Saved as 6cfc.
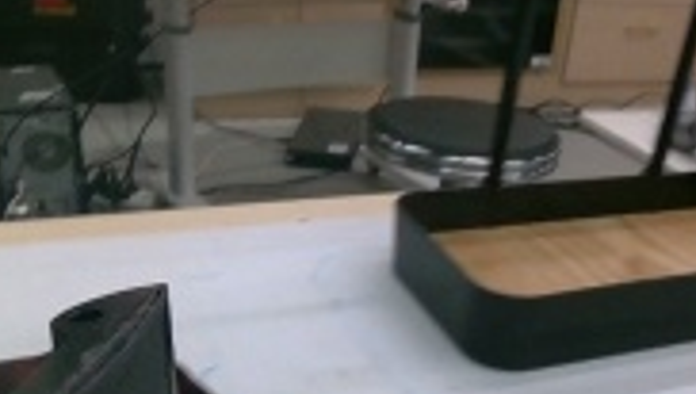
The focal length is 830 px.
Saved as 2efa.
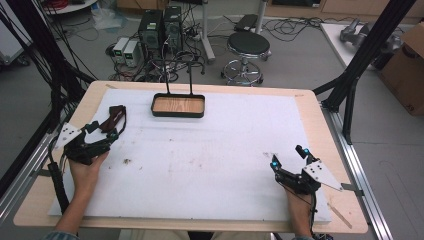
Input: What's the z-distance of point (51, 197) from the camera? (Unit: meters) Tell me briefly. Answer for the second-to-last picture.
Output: 1.61 m from the camera.
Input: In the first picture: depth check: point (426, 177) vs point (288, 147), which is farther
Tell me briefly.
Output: Looks like point (288, 147).
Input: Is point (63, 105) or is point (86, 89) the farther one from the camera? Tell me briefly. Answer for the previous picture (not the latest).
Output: Point (86, 89) is the more distant one.
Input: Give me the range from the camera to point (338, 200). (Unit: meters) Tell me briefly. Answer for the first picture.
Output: 0.47 m, roughly.
